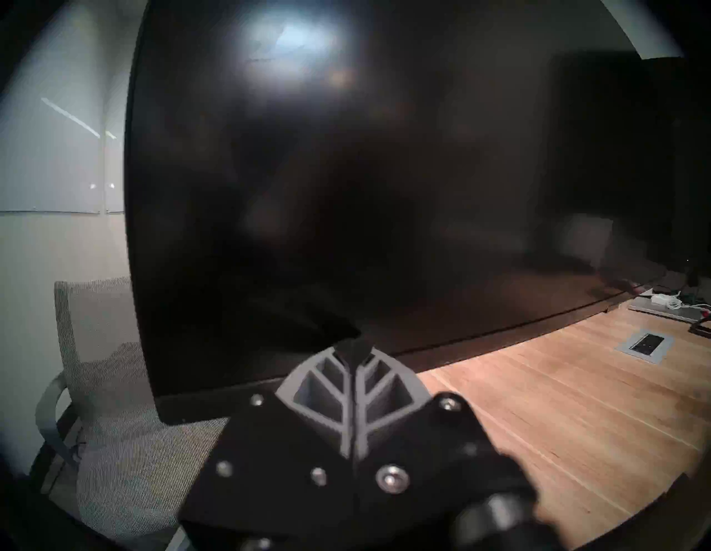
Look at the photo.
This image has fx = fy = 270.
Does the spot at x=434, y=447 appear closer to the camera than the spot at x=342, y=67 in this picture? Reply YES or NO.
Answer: YES
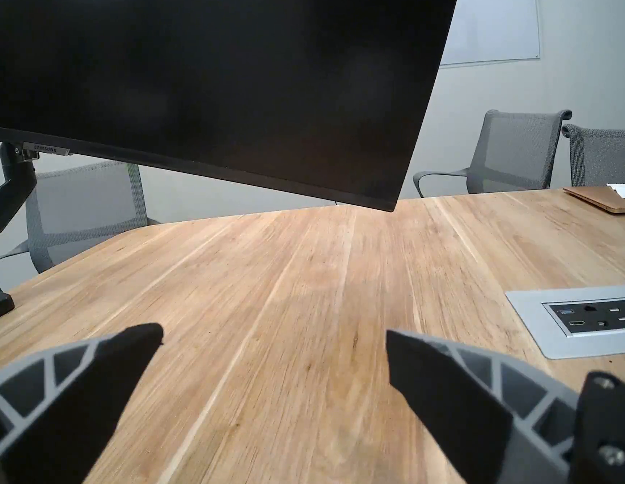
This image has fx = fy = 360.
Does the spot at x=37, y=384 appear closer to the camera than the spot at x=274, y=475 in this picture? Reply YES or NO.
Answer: YES
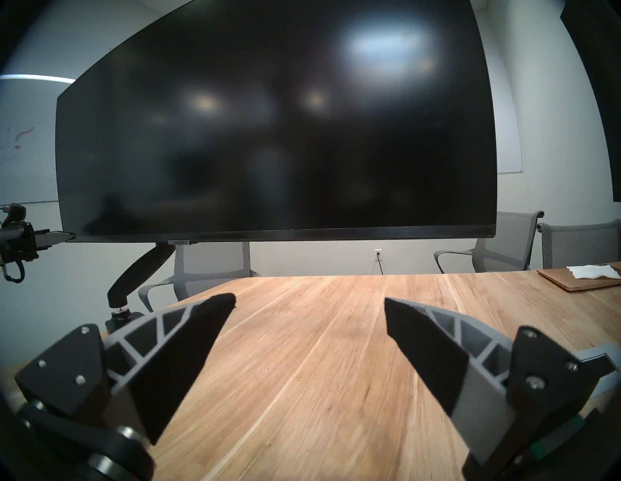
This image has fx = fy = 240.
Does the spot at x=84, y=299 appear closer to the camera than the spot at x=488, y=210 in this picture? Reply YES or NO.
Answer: NO
